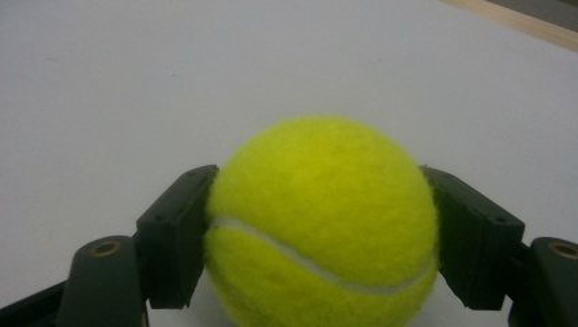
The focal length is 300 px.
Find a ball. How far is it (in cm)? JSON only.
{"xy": [322, 235], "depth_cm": 6.4}
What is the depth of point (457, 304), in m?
0.120
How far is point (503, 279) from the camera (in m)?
0.068
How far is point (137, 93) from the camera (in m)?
0.176
